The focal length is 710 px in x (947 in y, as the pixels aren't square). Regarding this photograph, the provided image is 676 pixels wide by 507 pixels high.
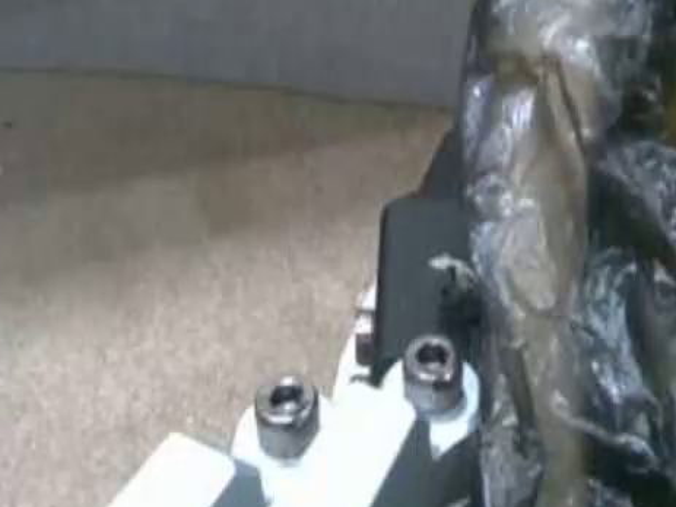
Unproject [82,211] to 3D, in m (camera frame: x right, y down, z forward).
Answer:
(-0.190, -0.024, 0.546)

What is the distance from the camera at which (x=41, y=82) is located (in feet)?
2.04

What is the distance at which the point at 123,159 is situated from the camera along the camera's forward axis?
0.57m

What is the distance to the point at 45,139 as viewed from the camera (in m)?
0.59

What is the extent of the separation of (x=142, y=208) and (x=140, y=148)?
52 millimetres

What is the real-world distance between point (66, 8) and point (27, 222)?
12.6cm

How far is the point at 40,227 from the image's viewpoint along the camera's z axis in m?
0.54

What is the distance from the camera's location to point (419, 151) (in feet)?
1.92

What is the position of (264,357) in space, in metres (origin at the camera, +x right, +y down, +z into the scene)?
(-0.047, 0.051, 0.478)

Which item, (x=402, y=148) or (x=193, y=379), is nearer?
(x=193, y=379)

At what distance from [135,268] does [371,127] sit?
8.12 inches

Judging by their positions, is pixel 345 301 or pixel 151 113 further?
pixel 151 113

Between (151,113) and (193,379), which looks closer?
(193,379)

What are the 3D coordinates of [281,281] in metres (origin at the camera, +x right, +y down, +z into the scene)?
(-0.039, 0.015, 0.508)

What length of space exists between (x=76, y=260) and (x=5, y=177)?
3.81 inches

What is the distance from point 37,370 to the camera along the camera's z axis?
1.555 ft

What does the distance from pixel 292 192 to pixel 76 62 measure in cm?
20.0

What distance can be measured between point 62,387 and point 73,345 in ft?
0.08

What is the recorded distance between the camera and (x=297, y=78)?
1.939ft

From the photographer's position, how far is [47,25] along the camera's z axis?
566 millimetres

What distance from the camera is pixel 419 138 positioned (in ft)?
1.93
